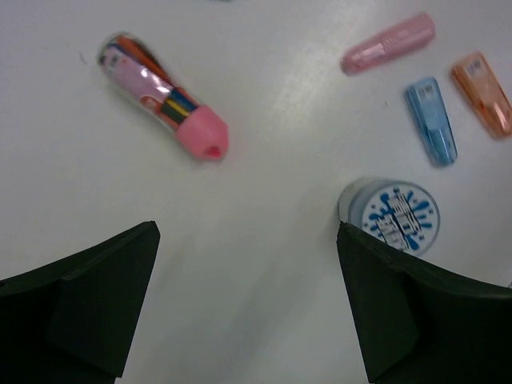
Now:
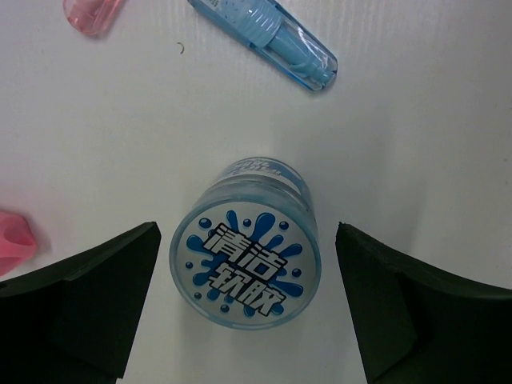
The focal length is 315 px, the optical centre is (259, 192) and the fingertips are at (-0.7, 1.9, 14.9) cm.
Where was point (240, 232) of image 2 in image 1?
[409, 203]
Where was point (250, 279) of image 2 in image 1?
[397, 229]
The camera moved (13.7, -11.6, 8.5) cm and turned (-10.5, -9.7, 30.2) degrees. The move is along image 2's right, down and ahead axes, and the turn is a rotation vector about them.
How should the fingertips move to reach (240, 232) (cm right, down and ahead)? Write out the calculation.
In image 1: (409, 203)
Lens distortion: small
Without the rotation = (409, 203) rotated by (10.5, 9.7, -30.2) degrees = (452, 42)
Disparity in x = 452 - 240 = 212 px
Pixels from centre = 452 - 259 = 193 px
Depth = (focal length × move right - pixels from centre × move ahead) / disparity = (315 × 13.7 - 193 × 8.5) / 212 = (4315.5 - 1640.5) / 212 = 2675 / 212 = 12.6 cm
Right of the camera = (x - centre x) × depth / focal length = (240 - 259) × 12.6 / 315 = -0.8 cm
Down from the camera = (y - centre y) × depth / focal length = (232 - 192) × 12.6 / 315 = 1.6 cm
From the fingertips = (right, down, depth) - fingertips = (-0.8, 1.6, 12.6) - (-0.7, 1.9, 14.9) = (-0.1, -0.3, -2.3) cm
Between the fingers? no
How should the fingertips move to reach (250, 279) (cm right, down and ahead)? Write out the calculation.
In image 1: (397, 229)
Lens distortion: small
Without the rotation = (397, 229) rotated by (10.5, 9.7, -30.2) degrees = (451, 76)
Disparity in y = 76 - 279 = -203 px
Pixels from centre = 76 - 192 = -116 px
Depth = (focal length × move down - pixels from centre × move ahead) / disparity = (315 × (-11.6) - (-116) × 8.5) / (-203) = (-3654 - (-986)) / (-203) = -2668 / (-203) = 13.1 cm
Right of the camera = (x - centre x) × depth / focal length = (250 - 259) × 13.1 / 315 = -0.4 cm
Down from the camera = (y - centre y) × depth / focal length = (279 - 192) × 13.1 / 315 = 3.6 cm
From the fingertips = (right, down, depth) - fingertips = (-0.4, 3.6, 13.1) - (-0.7, 1.9, 14.9) = (0.3, 1.7, -1.8) cm
Between the fingers? maybe
